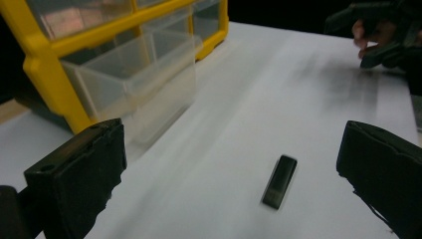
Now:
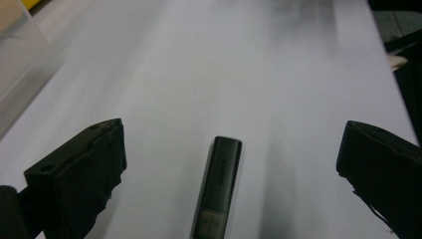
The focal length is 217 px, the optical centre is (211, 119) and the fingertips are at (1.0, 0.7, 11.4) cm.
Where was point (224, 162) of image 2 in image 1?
[285, 168]
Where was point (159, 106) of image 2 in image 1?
[248, 134]
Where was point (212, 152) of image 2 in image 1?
[277, 164]
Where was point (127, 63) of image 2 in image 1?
[231, 106]
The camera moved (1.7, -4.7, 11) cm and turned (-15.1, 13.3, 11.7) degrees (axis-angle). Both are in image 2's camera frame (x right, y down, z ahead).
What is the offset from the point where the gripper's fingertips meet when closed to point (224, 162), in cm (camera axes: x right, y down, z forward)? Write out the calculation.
Same point in image 1: (285, 168)
Lens distortion: small
Corrected for the turn = (285, 168) rotated by (15.1, -13.3, -11.7) degrees = (233, 99)
Disparity in y = 99 − 162 = -63 px
Pixels from centre = 99 − 119 = -20 px
Depth = (focal length × move down − pixels from centre × move ahead) / disparity = (217 × (-4.7) − (-20) × 11) / (-63) = (-1019.9 − (-220)) / (-63) = -799.9 / (-63) = 12.7 cm
Right of the camera = (x − centre x) × depth / focal length = (224 − 211) × 12.7 / 217 = 0.8 cm
Down from the camera = (y − centre y) × depth / focal length = (162 − 119) × 12.7 / 217 = 2.5 cm
From the fingertips = (right, down, depth) − fingertips = (0.8, 2.5, 12.7) − (1.0, 0.7, 11.4) = (-0.2, 1.8, 1.3) cm
Would closing now pinch that exact spot? no
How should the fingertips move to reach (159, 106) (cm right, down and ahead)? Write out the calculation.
Same point in image 1: (248, 134)
Lens distortion: small
Corrected for the turn = (248, 134) rotated by (15.1, -13.3, -11.7) degrees = (194, 74)
Disparity in x = 194 − 159 = 35 px
Pixels from centre = 194 − 211 = -17 px
Depth = (focal length × move right − pixels from centre × move ahead) / disparity = (217 × 1.7 − (-17) × 11) / 35 = (368.9 − (-187)) / 35 = 555.9 / 35 = 15.9 cm
Right of the camera = (x − centre x) × depth / focal length = (159 − 211) × 15.9 / 217 = -3.8 cm
Down from the camera = (y − centre y) × depth / focal length = (106 − 119) × 15.9 / 217 = -1.0 cm
From the fingertips = (right, down, depth) − fingertips = (-3.8, -1.0, 15.9) − (1.0, 0.7, 11.4) = (-4.8, -1.7, 4.5) cm
Would closing now pinch that exact spot? no
